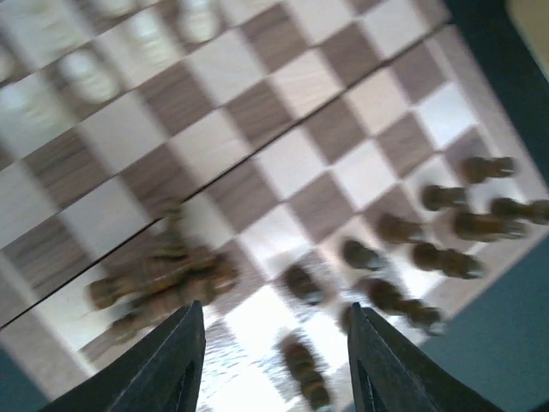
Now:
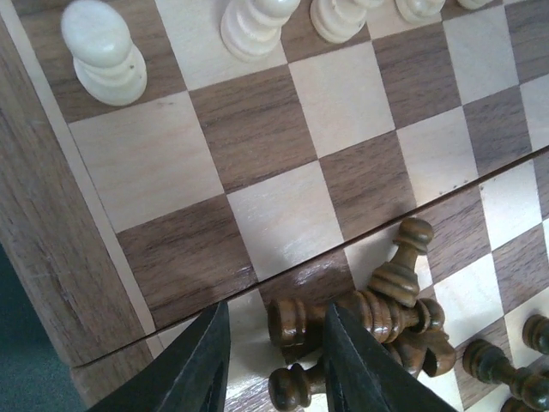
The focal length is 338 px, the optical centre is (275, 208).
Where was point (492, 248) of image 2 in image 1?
[284, 198]
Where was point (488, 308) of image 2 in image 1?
[296, 243]
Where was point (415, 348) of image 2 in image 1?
[203, 279]
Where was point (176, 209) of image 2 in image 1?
[30, 228]
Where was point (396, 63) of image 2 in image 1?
[157, 96]
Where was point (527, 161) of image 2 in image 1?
[296, 128]
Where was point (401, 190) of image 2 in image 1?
[186, 178]
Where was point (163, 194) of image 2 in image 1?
[19, 222]
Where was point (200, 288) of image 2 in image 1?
[58, 271]
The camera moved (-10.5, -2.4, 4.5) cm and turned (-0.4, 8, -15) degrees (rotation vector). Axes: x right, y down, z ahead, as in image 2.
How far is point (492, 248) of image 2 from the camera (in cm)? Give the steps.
Same point in image 1: (284, 198)
Lens distortion: small
Without the rotation = (284, 198) rotated by (0.4, -8, 15) degrees = (240, 192)
Shift in x = 240 - 492 = -252 px
Pixels from centre = 240 - 275 = -35 px
Depth = (focal length * move right - pixels from centre * move ahead) / shift = (338 * (-10.5) - (-35) * 4.5) / (-252) = (-3549 - (-157.5)) / (-252) = -3391.5 / (-252) = 13.5 cm
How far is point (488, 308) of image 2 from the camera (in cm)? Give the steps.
Same point in image 1: (296, 243)
Lens distortion: small
Without the rotation = (296, 243) rotated by (0.4, -8, 15) degrees = (240, 239)
Shift in x = 240 - 488 = -248 px
Pixels from centre = 240 - 275 = -35 px
Depth = (focal length * move right - pixels from centre * move ahead) / shift = (338 * (-10.5) - (-35) * 4.5) / (-248) = (-3549 - (-157.5)) / (-248) = -3391.5 / (-248) = 13.7 cm
